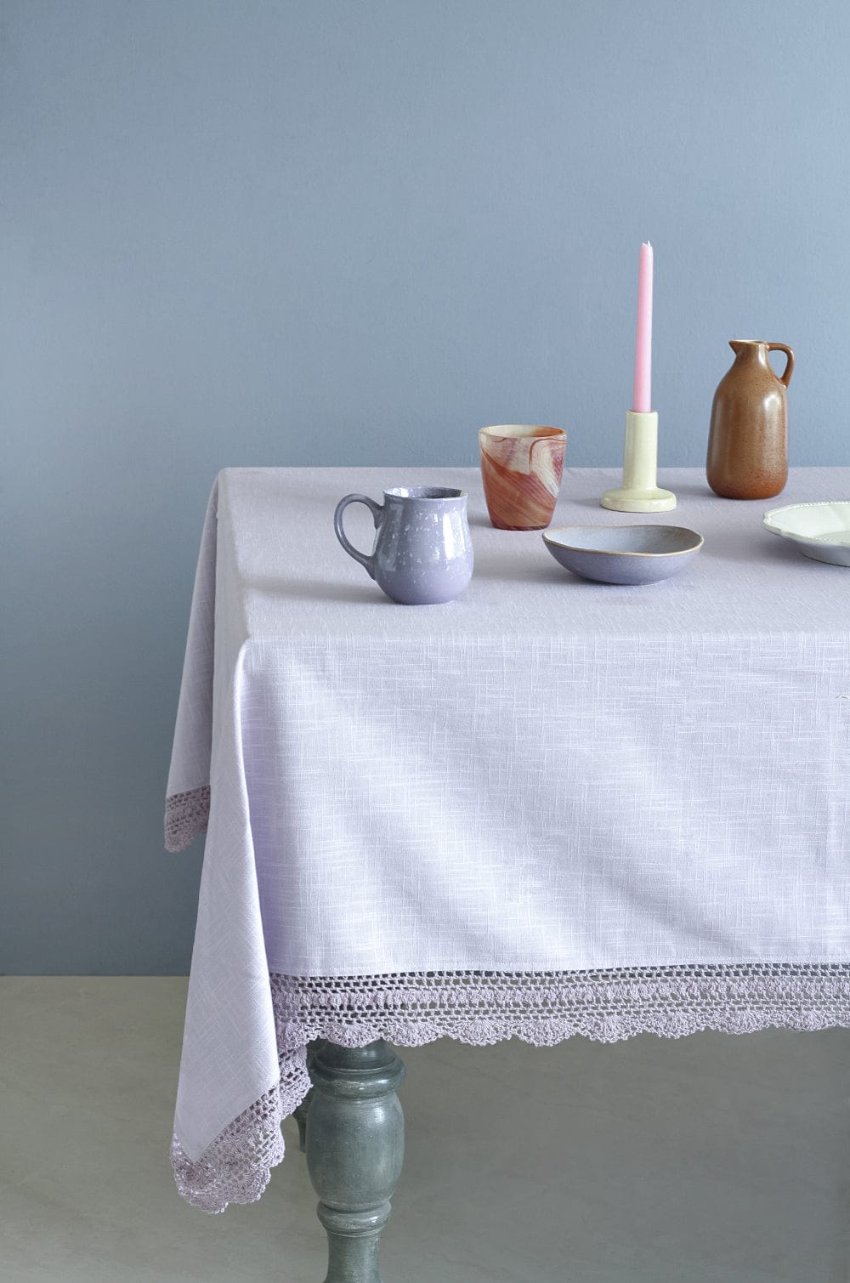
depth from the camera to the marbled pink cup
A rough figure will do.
Seen from the camera, the marbled pink cup lies at a depth of 2.0 m.
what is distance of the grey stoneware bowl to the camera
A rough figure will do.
The z-distance from the camera to the grey stoneware bowl is 1.9 m.
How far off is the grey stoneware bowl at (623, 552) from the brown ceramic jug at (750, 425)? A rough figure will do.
Between the brown ceramic jug at (750, 425) and the grey stoneware bowl at (623, 552), the distance is 0.4 m.
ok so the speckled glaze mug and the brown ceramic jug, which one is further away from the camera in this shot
Of the two, the speckled glaze mug and the brown ceramic jug, the farther is the brown ceramic jug.
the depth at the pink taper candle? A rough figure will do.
The depth of the pink taper candle is 2.1 m.
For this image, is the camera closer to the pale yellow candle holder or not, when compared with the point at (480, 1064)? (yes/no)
yes
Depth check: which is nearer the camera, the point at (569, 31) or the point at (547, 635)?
Between the point at (569, 31) and the point at (547, 635), the one that comes first in depth is the point at (547, 635).
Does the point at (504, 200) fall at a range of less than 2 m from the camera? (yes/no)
no
